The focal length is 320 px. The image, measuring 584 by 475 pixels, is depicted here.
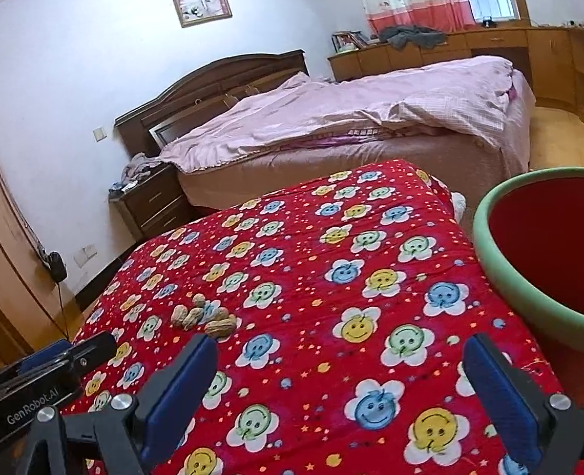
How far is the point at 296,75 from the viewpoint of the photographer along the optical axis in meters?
2.867

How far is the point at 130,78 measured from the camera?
6.383ft

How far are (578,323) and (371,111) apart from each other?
1.013 m

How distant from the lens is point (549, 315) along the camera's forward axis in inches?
6.16

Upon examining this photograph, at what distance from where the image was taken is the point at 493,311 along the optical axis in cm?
19.2

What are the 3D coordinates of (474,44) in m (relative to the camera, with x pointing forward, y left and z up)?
(2.231, -1.663, 1.903)

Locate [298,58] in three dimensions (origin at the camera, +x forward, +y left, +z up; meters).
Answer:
(2.995, -0.013, 1.917)

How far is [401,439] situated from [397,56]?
3.548 meters

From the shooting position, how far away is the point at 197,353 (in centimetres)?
10.0

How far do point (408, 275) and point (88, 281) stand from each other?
90.60 inches

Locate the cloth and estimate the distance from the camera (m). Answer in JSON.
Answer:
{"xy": [337, 456], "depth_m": 0.154}

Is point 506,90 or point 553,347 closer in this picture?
point 553,347

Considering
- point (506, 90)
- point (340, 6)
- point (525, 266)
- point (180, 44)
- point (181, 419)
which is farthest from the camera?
point (340, 6)

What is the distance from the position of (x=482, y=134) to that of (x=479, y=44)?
248.9 centimetres

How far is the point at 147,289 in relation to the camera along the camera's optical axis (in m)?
0.444

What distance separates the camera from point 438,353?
0.186m

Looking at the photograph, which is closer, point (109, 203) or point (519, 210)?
point (519, 210)

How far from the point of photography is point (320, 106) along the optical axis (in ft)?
5.568
